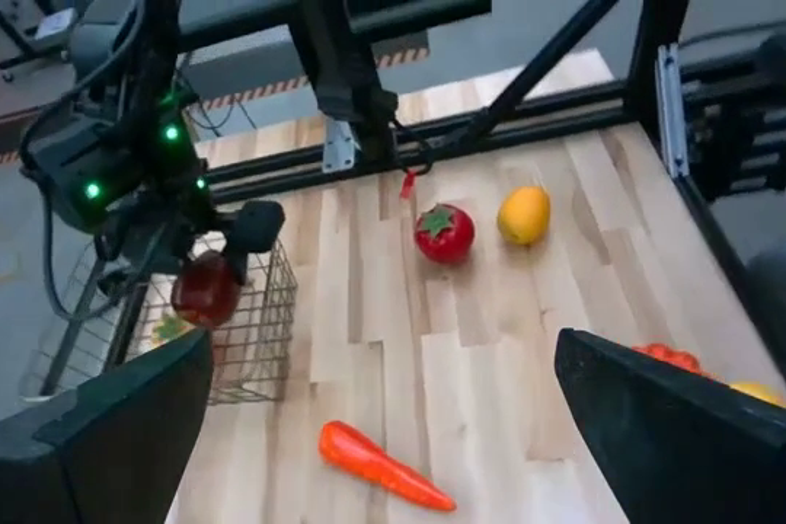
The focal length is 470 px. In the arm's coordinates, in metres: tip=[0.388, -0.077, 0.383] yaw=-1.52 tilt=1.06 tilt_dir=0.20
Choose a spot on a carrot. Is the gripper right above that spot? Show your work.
Carrot: at (348, 450)
Spot straight below the gripper: below the picture
Gap right in the picture ~ -0.098 m
Gap up in the picture ~ 0.096 m
Picture right, in the arm's axes = (cos(yaw), sin(yaw)) = (cos(-1.52), sin(-1.52)) = (0.051, -0.999)
Picture up, in the arm's axes = (-sin(yaw), cos(yaw)) = (0.999, 0.051)
Move = gap right * picture right + gap up * picture up = -0.098 * (0.051, -0.999) + 0.096 * (0.999, 0.051) = (0.091, 0.103) m
Target = tip + move = (0.388, -0.077) + (0.091, 0.103) = (0.479, 0.026) m
Length of the move = sqrt(0.091**2 + 0.103**2) = 0.137 m
Lined up (within 0.02 m)? 0.137 >= 0.02, so no
